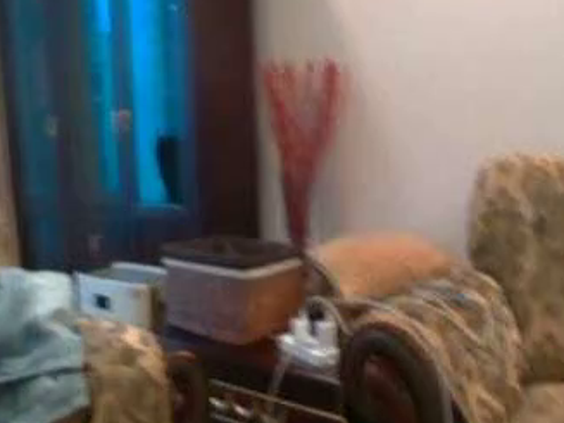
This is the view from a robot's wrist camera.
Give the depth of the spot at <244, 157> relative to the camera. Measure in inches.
Close to 108.0 in.
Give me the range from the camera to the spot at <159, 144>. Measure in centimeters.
It's 267.8 cm away.
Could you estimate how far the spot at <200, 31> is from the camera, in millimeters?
2512 mm.
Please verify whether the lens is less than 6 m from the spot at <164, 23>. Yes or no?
yes
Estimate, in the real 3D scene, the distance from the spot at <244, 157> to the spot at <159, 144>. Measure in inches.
Estimated: 15.2 in.
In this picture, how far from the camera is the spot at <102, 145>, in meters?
Close to 2.967 m.
